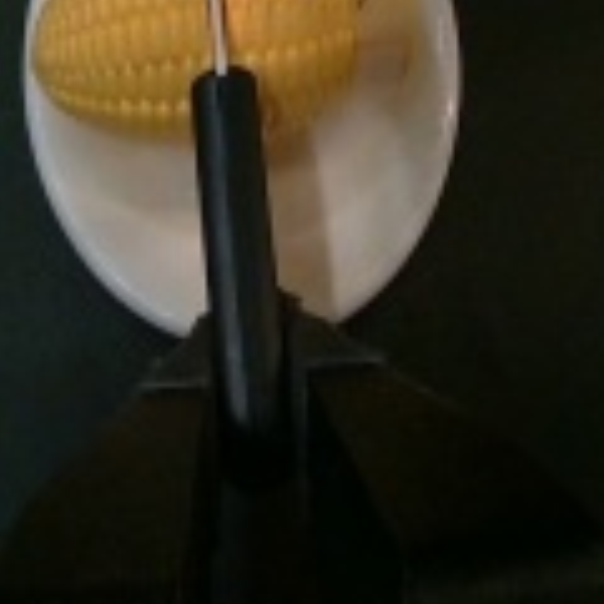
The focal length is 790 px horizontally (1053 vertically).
**Question:** At what distance from the camera does the spot at (354, 148) appear?
**Answer:** The depth is 6.8 inches.

**Question:** Estimate the distance between the camera and the spot at (289, 163).
**Answer:** Estimated at 6.8 inches.

**Question:** The spot at (42, 148) is how far from the camera?
**Answer:** I'd say 6.5 inches.

**Question:** Could you estimate how far the spot at (57, 425) is from the camera?
**Answer:** Somewhere near 6.6 inches.

